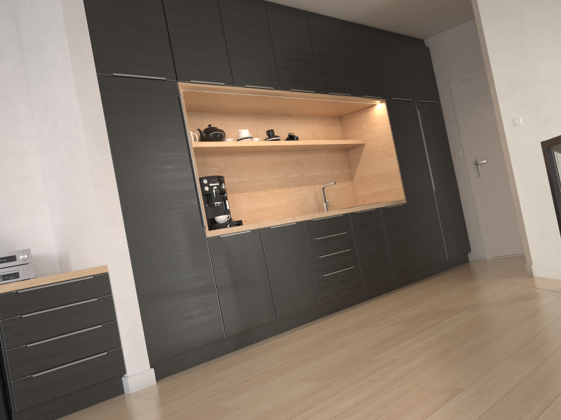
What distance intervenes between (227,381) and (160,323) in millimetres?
658

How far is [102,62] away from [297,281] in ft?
6.93

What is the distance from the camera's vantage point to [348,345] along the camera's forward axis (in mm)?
3397

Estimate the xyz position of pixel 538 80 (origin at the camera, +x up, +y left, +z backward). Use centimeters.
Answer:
(108, -214, -466)

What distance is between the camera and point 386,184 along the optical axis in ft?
19.3

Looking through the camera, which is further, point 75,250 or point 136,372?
point 75,250

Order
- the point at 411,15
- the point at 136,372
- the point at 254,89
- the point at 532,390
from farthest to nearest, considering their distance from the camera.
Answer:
the point at 411,15 → the point at 254,89 → the point at 136,372 → the point at 532,390

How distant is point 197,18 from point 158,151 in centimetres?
113

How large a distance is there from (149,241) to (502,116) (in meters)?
3.02

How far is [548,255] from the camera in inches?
181

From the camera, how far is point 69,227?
11.8ft

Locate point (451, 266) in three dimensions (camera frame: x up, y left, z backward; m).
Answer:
(-0.64, -1.92, -6.32)

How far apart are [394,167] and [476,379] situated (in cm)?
372

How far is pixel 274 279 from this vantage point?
4261 millimetres

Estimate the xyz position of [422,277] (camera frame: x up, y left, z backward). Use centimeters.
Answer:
(-70, -147, -585)

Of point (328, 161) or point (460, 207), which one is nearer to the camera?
point (328, 161)

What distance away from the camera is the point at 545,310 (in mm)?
3259

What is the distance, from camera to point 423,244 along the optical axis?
19.2 ft

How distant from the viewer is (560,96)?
4.65 metres

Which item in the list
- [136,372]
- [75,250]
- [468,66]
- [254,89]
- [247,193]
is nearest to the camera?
[136,372]

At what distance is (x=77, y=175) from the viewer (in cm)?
346

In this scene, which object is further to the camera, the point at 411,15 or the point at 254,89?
the point at 411,15

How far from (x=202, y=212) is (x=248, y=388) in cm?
139
